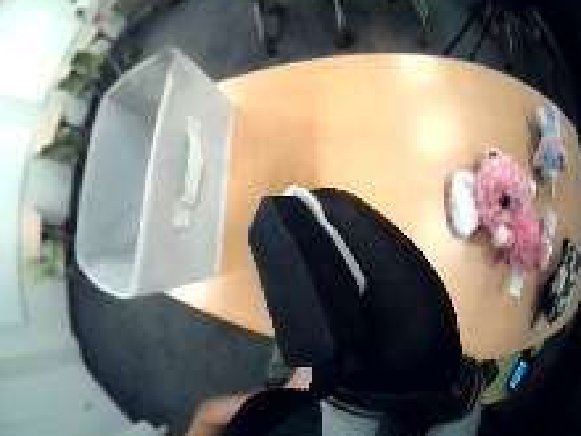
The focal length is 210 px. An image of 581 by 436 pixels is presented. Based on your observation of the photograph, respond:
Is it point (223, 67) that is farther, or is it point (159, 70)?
point (223, 67)

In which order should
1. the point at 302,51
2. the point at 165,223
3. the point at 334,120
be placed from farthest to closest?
the point at 302,51, the point at 334,120, the point at 165,223

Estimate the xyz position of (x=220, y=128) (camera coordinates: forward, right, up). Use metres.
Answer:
(0.292, -0.103, 0.143)

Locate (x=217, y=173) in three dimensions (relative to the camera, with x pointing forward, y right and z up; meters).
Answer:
(0.297, -0.108, 0.069)

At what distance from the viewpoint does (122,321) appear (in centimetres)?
126.3

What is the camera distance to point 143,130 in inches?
12.61

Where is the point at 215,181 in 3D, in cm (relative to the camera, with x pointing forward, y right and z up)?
(29.2, -11.0, 5.6)

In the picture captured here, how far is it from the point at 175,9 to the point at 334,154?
2881mm

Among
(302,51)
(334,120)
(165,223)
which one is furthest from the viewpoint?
(302,51)

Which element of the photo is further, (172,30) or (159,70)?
(172,30)

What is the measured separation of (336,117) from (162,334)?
1632 mm

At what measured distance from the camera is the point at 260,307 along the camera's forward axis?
311mm

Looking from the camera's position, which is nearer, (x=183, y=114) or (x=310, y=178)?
(x=183, y=114)

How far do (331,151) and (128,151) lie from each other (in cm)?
36.6

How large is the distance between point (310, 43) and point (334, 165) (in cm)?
126.0

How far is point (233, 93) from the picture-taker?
324 mm

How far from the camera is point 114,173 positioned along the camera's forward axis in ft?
0.893

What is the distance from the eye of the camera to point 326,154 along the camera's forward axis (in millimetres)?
297

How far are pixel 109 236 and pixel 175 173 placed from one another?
0.220 meters

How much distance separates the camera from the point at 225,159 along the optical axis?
0.314 metres

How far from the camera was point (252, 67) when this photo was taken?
1.150 meters

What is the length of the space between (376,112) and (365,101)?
22 mm

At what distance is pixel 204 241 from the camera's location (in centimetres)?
28.0
